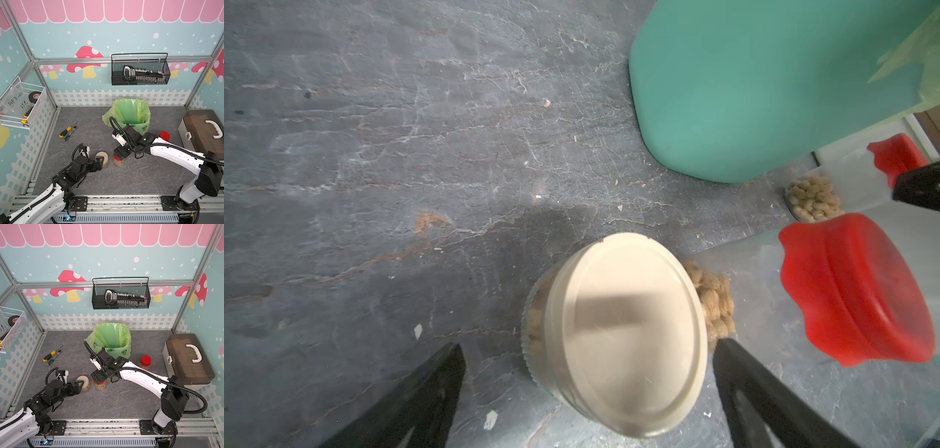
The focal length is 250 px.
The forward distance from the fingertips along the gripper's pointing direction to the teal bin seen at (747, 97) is 5.5 inches.
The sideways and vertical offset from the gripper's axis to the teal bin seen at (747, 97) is 4.7 inches right and 3.1 inches up.
